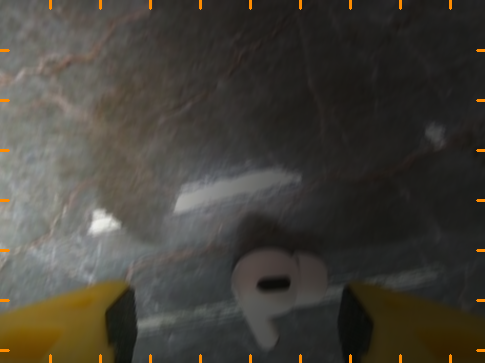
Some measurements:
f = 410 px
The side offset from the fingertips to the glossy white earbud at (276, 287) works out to 9 mm right.
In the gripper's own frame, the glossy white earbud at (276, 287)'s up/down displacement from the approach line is 3 mm up.
